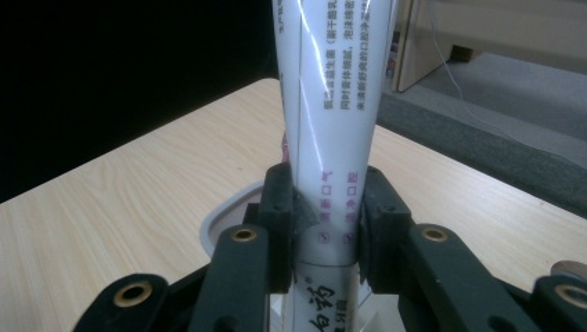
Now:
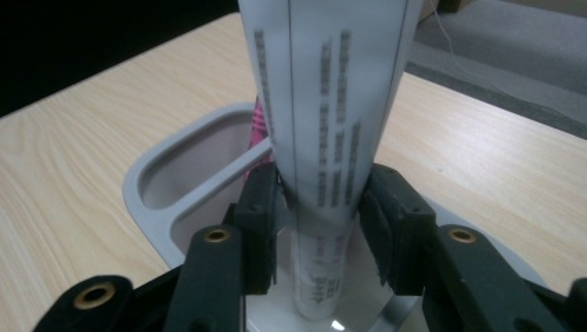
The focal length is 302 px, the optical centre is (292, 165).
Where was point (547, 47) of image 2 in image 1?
[557, 97]
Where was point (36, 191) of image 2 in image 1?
[117, 219]
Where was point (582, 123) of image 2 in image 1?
out of view
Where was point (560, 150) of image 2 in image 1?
[517, 205]
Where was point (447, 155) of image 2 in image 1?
[427, 206]
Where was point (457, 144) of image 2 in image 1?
[436, 197]
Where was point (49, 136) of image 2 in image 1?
[124, 177]
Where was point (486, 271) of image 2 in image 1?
on the gripper
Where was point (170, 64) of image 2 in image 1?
[214, 121]
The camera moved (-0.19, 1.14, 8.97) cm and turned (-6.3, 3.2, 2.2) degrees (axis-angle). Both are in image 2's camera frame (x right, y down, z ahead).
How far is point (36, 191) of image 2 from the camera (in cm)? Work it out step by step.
Match in image 1: (117, 219)
Lens distortion: small
With the camera's turn undone = (117, 219) rotated by (6.3, -3.2, -2.2) degrees = (98, 194)
Disparity in x = 98 − 36 = 62 px
Pixels from centre = 98 − 292 = -194 px
Depth = (focal length × move right − pixels from centre × move ahead) / disparity = (302 × (-0.19) − (-194) × 8.97) / 62 = (-57.38 − (-1740.18)) / 62 = 1682.8 / 62 = 27.1 cm
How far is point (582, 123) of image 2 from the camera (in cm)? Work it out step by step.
Match in image 1: out of view, so can't triangulate
Depth ≈ 117.8 cm
